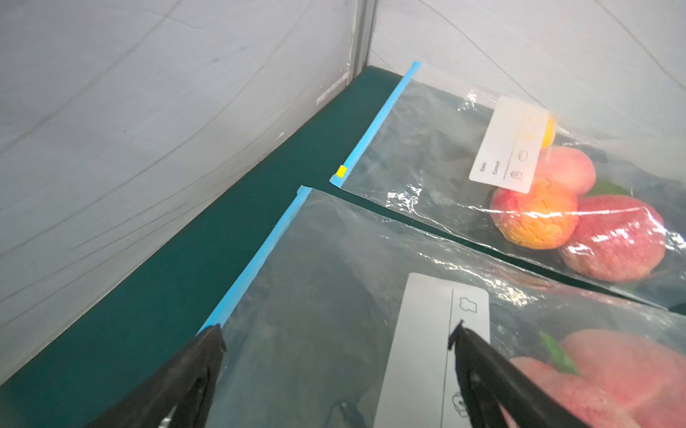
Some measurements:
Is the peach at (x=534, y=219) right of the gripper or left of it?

right

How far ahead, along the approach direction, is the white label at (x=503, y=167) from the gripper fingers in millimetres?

167

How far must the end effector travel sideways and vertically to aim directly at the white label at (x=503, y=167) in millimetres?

163 to the right / 14 up

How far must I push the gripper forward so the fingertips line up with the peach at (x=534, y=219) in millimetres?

126

